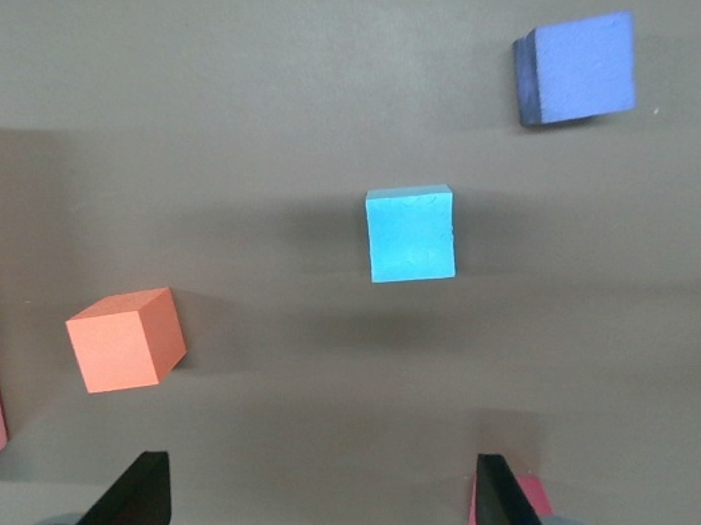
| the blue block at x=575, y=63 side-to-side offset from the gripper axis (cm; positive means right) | +14.6 |
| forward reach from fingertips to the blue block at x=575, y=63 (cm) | 17.6 |
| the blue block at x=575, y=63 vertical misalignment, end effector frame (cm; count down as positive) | -17.7 |
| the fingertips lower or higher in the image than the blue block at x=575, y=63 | lower |
